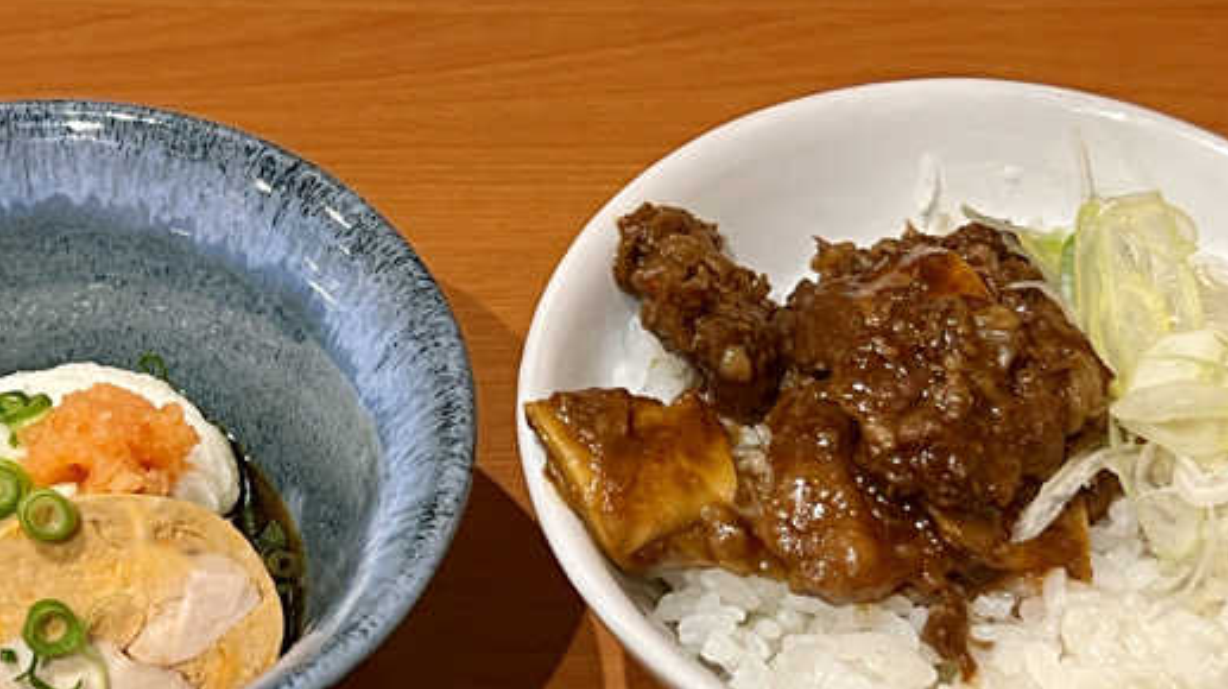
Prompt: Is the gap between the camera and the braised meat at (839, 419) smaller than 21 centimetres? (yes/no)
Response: No

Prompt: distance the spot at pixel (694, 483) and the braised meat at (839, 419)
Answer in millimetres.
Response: About 23 millimetres

